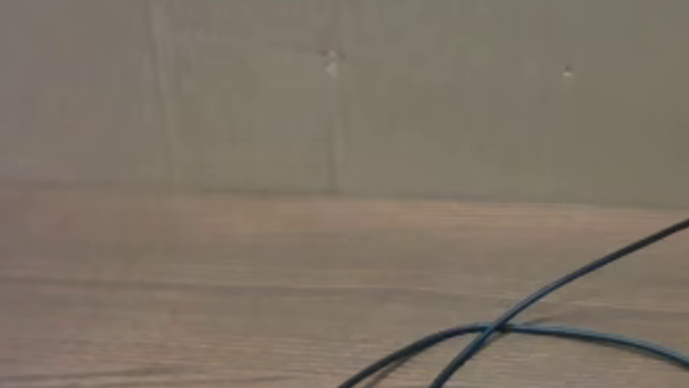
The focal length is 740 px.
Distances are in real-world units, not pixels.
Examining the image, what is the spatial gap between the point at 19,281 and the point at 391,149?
0.953ft

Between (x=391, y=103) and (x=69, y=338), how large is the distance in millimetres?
296

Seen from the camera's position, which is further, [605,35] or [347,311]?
[605,35]

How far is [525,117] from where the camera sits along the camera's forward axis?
59.8cm

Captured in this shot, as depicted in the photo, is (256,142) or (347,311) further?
(256,142)

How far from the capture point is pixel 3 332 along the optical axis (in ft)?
1.629

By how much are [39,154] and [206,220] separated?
187 mm

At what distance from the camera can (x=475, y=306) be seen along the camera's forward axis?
0.475m

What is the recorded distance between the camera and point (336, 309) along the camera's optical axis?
0.488 m

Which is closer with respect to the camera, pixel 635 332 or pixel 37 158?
pixel 635 332

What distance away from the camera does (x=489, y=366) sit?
1.366 ft

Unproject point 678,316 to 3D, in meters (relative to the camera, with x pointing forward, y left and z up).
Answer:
(0.445, -0.214, -0.078)

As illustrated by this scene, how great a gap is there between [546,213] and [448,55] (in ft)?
0.495

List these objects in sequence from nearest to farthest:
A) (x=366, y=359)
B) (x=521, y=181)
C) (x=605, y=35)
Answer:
(x=366, y=359), (x=605, y=35), (x=521, y=181)

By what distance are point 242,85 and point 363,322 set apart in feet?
0.868

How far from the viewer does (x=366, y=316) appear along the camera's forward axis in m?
0.478

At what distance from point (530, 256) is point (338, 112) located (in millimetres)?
208

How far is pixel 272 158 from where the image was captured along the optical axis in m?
0.667

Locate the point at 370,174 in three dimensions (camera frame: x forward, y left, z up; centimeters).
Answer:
(65.1, -2.5, 1.7)

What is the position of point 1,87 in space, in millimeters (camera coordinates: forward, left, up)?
(704, 288, 90)

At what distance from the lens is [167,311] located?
503mm

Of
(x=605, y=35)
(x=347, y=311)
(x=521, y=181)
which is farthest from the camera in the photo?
(x=521, y=181)

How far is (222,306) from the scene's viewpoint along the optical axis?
1.651 feet
